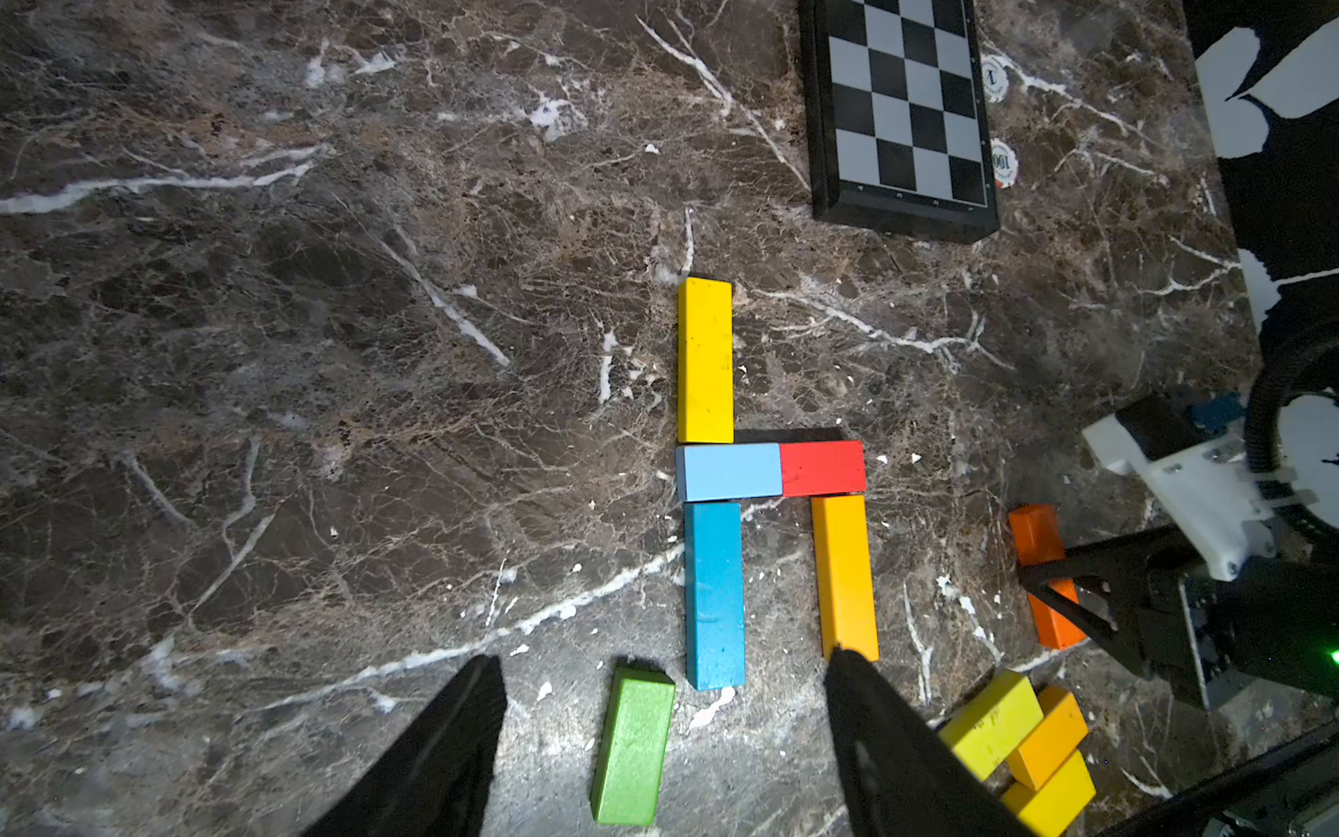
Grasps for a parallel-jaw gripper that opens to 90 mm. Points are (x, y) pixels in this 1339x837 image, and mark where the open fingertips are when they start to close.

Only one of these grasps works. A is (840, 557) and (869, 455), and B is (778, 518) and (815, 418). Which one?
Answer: B

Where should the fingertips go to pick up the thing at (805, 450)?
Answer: [[755, 432], [762, 510]]

